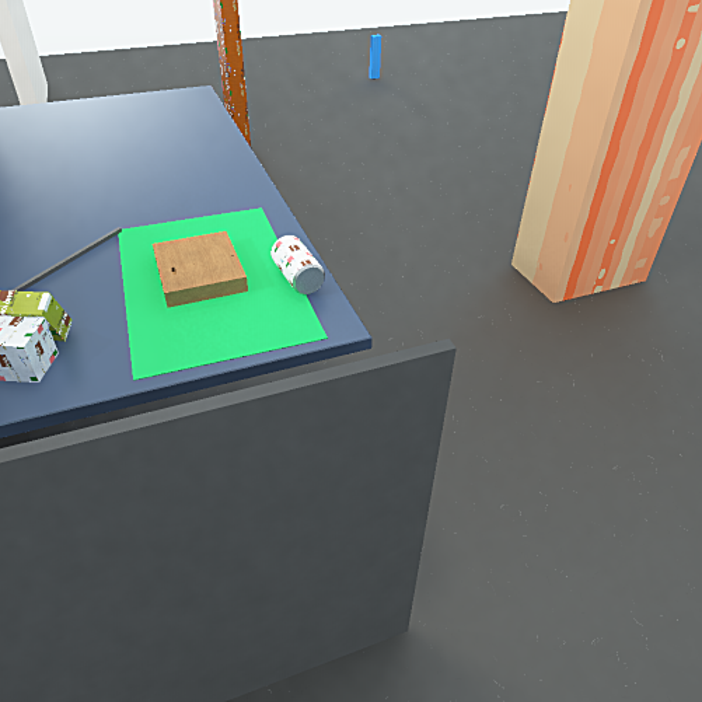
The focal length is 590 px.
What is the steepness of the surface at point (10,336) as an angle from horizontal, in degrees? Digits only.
0

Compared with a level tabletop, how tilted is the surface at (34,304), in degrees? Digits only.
22

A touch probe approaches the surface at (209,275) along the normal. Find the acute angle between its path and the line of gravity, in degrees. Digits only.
0

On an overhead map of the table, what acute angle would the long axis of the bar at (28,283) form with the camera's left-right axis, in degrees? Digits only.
62

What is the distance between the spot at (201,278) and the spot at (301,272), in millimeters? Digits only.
191

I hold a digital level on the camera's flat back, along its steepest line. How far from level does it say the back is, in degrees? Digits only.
49

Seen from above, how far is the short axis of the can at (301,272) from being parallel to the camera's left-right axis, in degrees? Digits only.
27

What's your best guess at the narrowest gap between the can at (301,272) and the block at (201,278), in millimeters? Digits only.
64

